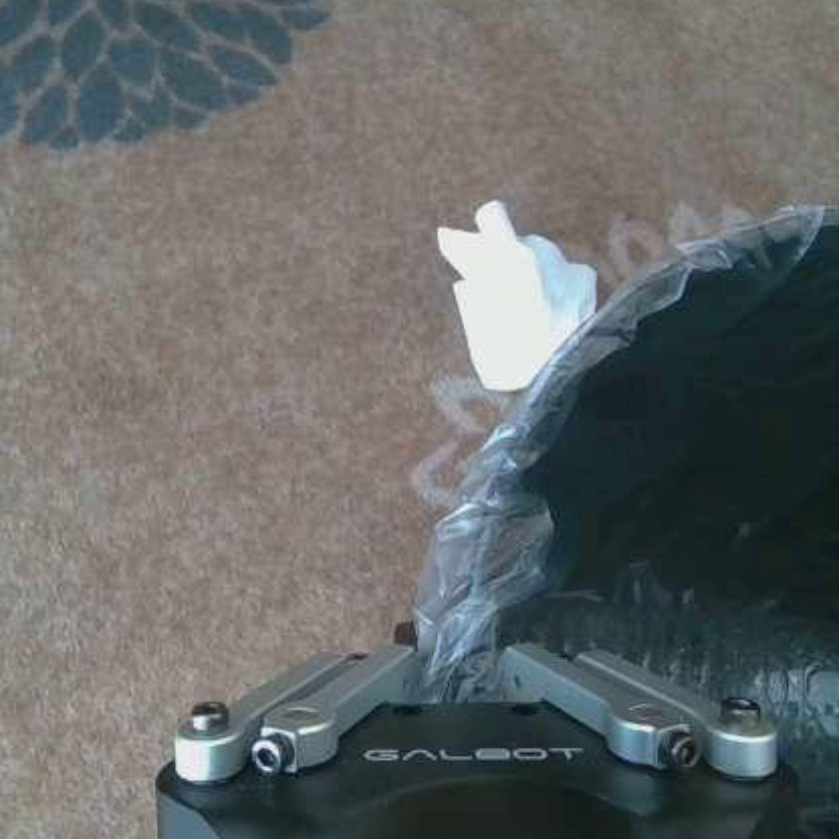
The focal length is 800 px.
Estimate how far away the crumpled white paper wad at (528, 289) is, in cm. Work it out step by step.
Physical span ≈ 9.2 cm
Opposite edges: (458, 309), (596, 270)
Apparent span = √((596 - 458)² + (309 - 270)²) = 143 px
Distance = focal length · physical span / apparent span = 800 · 9.2 / 143 = 51.5 cm
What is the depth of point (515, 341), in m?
0.489
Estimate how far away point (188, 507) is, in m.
0.470
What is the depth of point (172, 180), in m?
0.529
